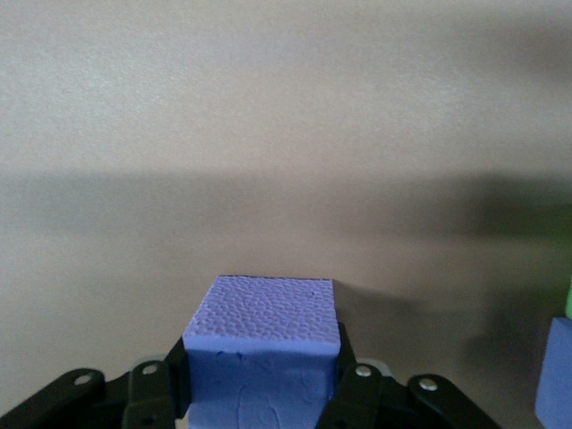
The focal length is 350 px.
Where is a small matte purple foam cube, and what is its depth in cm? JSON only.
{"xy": [261, 339], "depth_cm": 12.2}
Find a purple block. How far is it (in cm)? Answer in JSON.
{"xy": [555, 386], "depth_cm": 16.9}
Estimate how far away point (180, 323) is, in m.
0.188
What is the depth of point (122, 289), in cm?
18.6
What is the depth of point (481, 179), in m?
0.164
